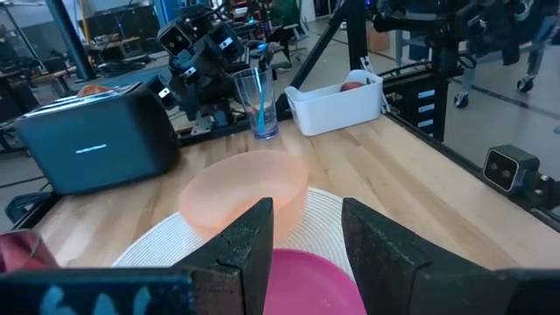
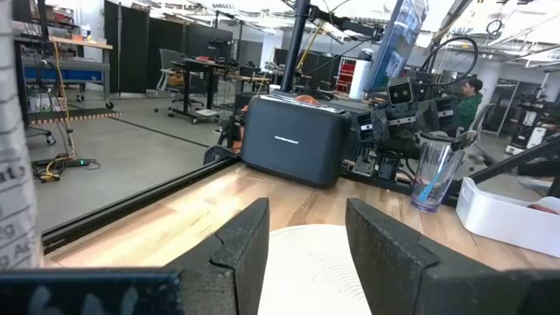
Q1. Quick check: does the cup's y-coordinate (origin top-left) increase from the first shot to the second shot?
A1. Yes.

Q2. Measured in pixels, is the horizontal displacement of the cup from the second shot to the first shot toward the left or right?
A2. Left.

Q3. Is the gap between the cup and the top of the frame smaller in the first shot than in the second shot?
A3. Yes.

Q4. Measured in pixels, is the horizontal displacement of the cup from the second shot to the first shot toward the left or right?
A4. Left.

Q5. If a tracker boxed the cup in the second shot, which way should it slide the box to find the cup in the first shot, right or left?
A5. Left.

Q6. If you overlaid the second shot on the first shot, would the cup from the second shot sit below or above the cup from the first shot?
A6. Below.

